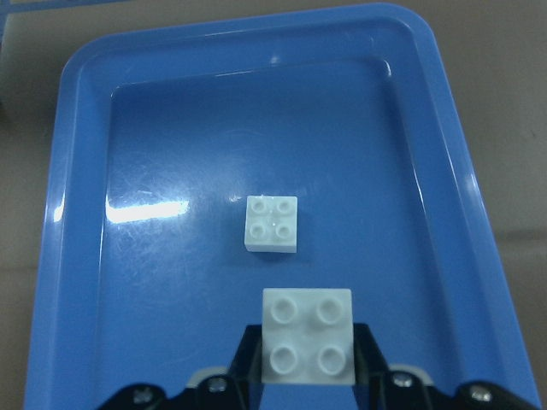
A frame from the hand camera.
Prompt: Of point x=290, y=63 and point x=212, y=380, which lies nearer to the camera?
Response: point x=212, y=380

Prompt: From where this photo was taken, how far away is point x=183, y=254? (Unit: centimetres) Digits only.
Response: 25.9

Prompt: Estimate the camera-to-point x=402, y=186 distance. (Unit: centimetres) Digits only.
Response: 26.6

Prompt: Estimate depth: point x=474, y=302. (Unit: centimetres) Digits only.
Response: 22.0

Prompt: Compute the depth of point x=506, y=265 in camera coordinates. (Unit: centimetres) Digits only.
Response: 24.7

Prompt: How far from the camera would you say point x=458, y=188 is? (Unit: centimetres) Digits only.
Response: 23.4

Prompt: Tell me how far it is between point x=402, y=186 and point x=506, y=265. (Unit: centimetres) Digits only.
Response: 8.0

